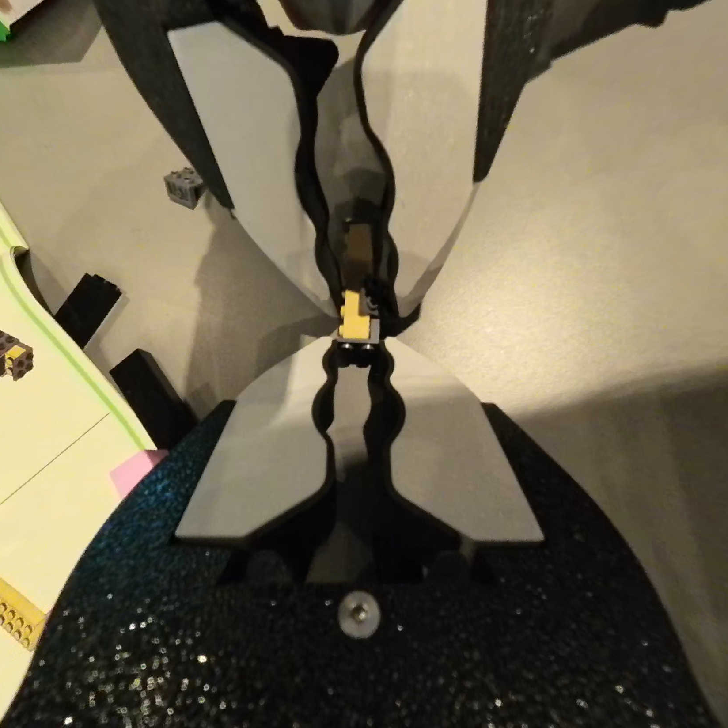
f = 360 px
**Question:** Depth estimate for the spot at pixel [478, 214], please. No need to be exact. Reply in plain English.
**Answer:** The camera sees the spot at pixel [478, 214] at a depth of 16 cm.

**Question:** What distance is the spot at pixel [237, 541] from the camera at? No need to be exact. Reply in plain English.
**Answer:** Looking through the camera, the spot at pixel [237, 541] is about 6 cm away.

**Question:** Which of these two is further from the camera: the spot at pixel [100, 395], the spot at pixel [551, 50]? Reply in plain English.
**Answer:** When the spot at pixel [100, 395] and the spot at pixel [551, 50] are compared by camera distance, the farther is the spot at pixel [551, 50].

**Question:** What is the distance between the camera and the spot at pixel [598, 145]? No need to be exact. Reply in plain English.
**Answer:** From the look of it, the spot at pixel [598, 145] is 16 cm from the camera.

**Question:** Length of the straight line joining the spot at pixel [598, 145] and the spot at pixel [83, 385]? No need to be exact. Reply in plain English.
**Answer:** Taking depth into account, the spot at pixel [598, 145] and the spot at pixel [83, 385] are 25 cm apart.

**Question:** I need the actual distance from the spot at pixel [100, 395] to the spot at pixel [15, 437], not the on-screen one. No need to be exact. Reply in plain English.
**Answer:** The distance of the spot at pixel [100, 395] from the spot at pixel [15, 437] is about 4 cm.

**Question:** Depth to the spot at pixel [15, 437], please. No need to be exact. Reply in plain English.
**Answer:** From the look of it, the spot at pixel [15, 437] is 15 cm from the camera.

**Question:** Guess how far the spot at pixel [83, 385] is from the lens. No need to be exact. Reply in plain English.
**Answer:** In this image, the depth of the spot at pixel [83, 385] is roughly 15 cm.

